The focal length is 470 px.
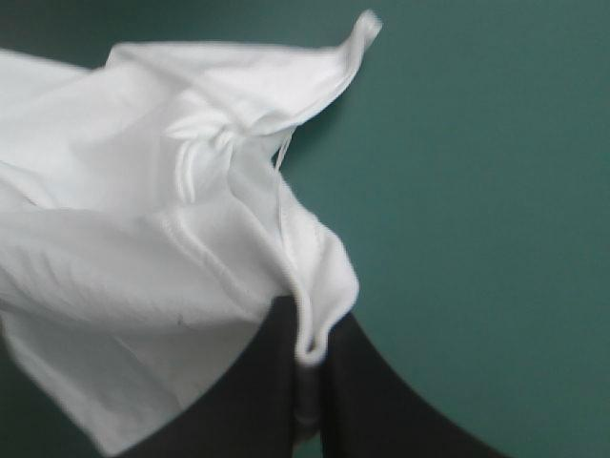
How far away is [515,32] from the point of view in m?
0.386

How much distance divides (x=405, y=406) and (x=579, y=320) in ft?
1.143

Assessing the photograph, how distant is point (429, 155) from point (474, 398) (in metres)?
0.182

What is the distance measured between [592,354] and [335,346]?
0.346 m

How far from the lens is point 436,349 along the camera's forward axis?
347 mm

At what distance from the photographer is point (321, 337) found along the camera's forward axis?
3.88 inches

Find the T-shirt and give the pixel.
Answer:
(190,229)

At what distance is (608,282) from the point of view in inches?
14.33

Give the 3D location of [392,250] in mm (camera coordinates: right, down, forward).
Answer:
(67, 33, 356)

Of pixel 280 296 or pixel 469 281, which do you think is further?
pixel 469 281

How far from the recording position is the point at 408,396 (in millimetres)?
76

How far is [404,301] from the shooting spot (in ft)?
1.152

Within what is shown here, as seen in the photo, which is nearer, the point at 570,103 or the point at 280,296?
the point at 280,296

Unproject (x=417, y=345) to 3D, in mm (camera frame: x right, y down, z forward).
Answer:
(84, 102, 346)

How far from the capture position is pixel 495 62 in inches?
15.03

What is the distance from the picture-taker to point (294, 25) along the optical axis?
37.5 cm

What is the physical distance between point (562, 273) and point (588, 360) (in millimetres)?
66
